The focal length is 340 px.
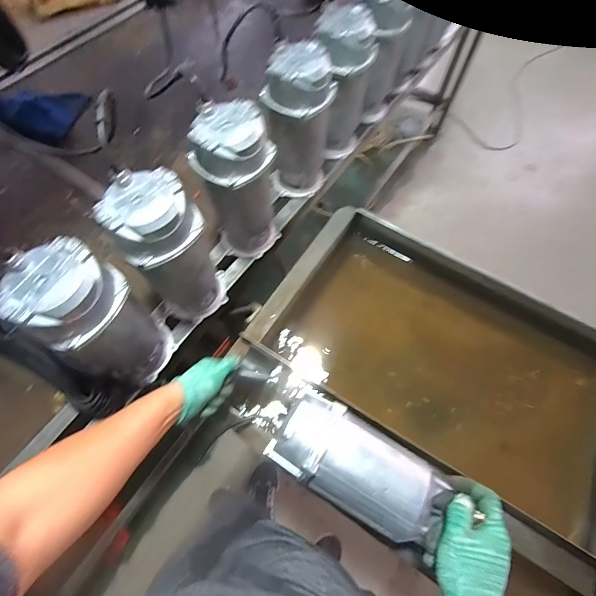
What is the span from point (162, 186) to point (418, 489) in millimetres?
566

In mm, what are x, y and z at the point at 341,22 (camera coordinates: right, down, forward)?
(88, -561, 697)

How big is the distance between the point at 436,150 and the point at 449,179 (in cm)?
28.0

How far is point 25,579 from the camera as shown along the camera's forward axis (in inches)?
12.07

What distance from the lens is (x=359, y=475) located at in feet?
1.61

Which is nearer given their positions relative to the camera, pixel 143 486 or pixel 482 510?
pixel 482 510

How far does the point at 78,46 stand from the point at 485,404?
168.9 centimetres

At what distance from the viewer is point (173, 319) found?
748 millimetres

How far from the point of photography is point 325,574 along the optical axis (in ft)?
1.32

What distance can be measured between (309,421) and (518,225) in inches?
82.62

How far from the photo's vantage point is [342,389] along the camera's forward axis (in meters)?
0.87

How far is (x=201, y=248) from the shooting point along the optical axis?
0.56 metres

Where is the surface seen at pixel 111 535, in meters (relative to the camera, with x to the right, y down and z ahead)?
(-0.591, 0.751, 1.084)

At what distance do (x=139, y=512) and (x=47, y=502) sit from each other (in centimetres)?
115.8

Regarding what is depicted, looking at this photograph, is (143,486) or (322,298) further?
(143,486)

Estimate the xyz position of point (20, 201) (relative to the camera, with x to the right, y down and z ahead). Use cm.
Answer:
(-73.9, -25.7, 91.3)

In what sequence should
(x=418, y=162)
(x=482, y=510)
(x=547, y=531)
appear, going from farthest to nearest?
(x=418, y=162), (x=547, y=531), (x=482, y=510)

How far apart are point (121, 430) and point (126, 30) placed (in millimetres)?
1416

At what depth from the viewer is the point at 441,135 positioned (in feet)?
7.55

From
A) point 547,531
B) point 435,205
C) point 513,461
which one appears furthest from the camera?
point 435,205

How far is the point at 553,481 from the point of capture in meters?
0.72

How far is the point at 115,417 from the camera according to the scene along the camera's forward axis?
17.91 inches
